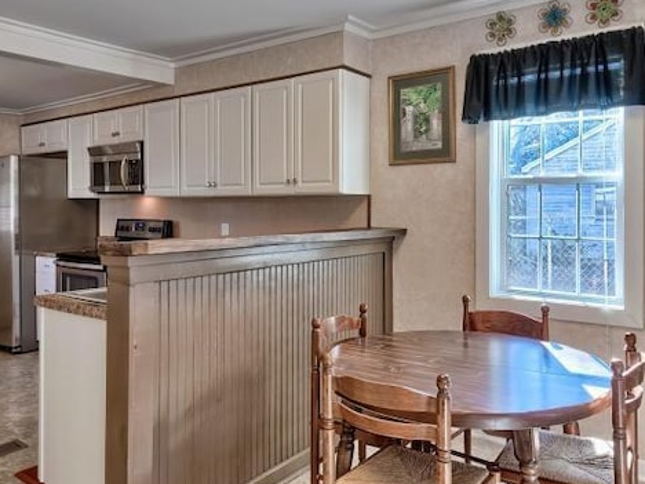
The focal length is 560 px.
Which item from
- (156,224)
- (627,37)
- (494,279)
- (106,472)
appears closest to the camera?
(106,472)

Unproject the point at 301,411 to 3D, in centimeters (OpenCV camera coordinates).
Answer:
(-11, 90, 297)

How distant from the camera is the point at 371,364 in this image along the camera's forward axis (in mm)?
2086

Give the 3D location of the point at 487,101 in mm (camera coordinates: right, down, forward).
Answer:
(940, -801, 3151)

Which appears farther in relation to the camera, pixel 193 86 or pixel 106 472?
pixel 193 86

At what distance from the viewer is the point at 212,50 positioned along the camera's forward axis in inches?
162

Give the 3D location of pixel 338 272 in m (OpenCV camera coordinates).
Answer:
(0.09, 0.17, 3.19)

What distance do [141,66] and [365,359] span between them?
10.5 ft

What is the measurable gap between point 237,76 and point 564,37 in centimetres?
222

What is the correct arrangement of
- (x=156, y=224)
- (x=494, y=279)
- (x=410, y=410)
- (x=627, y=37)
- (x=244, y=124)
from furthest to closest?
(x=156, y=224), (x=244, y=124), (x=494, y=279), (x=627, y=37), (x=410, y=410)

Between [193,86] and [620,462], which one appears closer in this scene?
[620,462]

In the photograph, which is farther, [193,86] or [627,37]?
[193,86]

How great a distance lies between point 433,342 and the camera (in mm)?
2422

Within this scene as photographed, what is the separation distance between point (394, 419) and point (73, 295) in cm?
152

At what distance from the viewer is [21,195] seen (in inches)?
216

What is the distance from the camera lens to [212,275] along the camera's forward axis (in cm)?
241

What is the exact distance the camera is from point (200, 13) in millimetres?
3393

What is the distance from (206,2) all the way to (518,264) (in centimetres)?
236

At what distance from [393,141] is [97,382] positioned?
229 centimetres

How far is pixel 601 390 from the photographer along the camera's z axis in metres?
1.74

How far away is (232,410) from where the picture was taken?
2.54 m

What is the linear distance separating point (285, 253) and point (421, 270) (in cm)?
113

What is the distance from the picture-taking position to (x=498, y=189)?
10.7 ft
